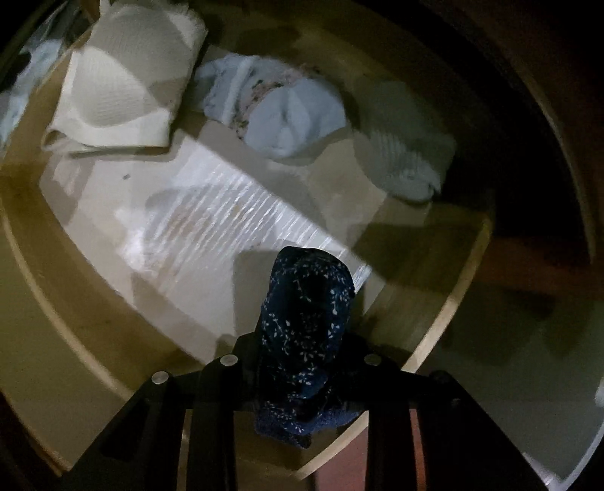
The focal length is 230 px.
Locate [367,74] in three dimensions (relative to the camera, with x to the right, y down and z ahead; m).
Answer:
(0.048, -0.130, 0.124)

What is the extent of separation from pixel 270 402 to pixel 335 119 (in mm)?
150

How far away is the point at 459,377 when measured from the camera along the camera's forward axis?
17.6 centimetres

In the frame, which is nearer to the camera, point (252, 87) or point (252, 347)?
point (252, 347)

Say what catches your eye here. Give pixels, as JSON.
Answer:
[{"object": "open wooden drawer", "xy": [42, 302]}, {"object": "white bra", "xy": [121, 87]}]

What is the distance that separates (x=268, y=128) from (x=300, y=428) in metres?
0.15

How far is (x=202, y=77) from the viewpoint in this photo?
0.11m

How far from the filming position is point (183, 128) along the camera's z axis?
117 millimetres

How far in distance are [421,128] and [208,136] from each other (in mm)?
143

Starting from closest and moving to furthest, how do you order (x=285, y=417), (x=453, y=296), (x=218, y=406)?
(x=218, y=406), (x=285, y=417), (x=453, y=296)

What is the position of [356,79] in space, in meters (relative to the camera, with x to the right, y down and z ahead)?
(0.039, -0.123, 0.124)

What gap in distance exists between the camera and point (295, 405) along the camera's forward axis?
0.08 metres

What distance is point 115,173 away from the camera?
110mm

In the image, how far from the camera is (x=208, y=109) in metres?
0.12

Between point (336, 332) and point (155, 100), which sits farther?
point (155, 100)

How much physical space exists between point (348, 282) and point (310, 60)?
150 millimetres

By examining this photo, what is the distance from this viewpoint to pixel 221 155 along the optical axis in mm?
119

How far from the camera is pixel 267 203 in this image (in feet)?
0.42
